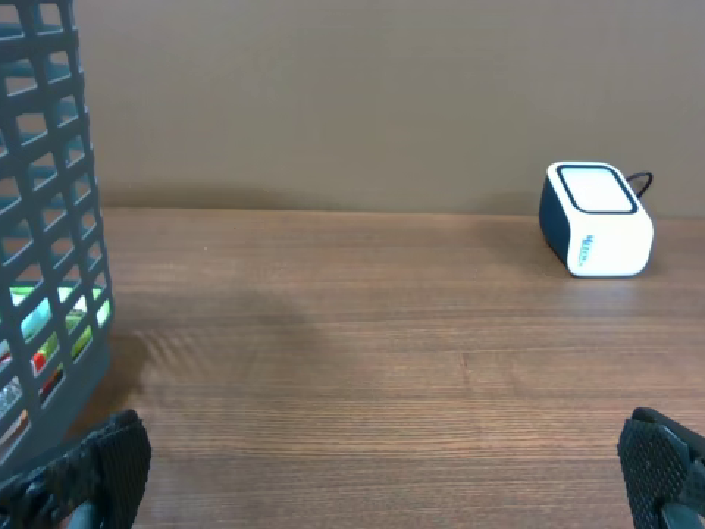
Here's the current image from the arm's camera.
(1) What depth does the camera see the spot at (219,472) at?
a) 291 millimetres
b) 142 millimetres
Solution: a)
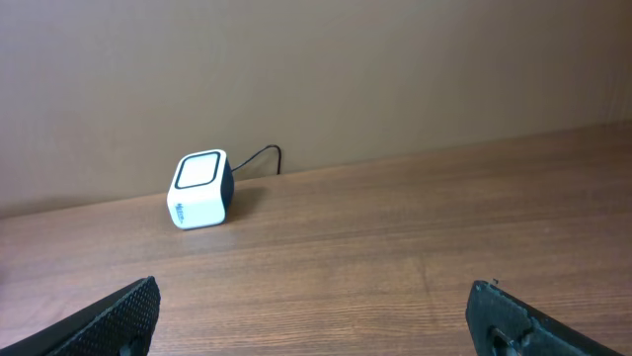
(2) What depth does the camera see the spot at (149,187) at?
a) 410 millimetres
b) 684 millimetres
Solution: b)
